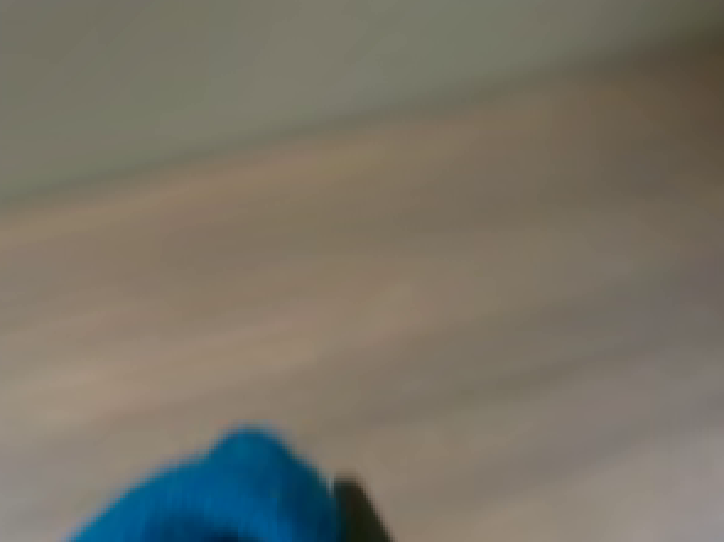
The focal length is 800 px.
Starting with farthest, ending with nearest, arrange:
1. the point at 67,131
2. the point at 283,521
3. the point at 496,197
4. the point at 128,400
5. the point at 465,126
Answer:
the point at 465,126
the point at 496,197
the point at 67,131
the point at 128,400
the point at 283,521

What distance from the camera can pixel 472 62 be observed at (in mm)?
562

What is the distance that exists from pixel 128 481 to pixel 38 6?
0.844 ft

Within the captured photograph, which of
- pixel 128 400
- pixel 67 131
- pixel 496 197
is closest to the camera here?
pixel 128 400

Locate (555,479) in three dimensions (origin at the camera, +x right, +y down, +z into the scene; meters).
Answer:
(0.094, 0.101, 0.398)

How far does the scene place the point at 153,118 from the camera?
1.651 ft

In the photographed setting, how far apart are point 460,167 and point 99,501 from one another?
1.026 ft

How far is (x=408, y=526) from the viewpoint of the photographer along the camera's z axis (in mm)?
383

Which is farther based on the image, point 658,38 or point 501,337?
point 658,38

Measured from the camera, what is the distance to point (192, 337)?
1.490ft

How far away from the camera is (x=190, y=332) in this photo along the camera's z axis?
1.499 feet

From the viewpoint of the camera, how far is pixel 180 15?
451mm

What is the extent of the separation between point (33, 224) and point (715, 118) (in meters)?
0.482

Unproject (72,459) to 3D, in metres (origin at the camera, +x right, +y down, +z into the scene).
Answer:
(-0.149, 0.097, 0.404)

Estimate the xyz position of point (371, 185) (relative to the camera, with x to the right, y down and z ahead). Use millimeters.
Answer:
(6, -58, 538)

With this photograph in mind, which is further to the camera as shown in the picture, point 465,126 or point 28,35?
point 465,126

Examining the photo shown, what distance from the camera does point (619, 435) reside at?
41.5 cm

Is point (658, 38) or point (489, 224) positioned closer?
point (489, 224)

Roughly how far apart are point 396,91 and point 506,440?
26.1cm

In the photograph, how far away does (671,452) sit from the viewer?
0.408 metres

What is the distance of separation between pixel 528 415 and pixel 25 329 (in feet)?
0.946

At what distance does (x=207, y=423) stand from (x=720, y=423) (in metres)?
0.264

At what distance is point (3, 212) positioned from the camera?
0.517 meters
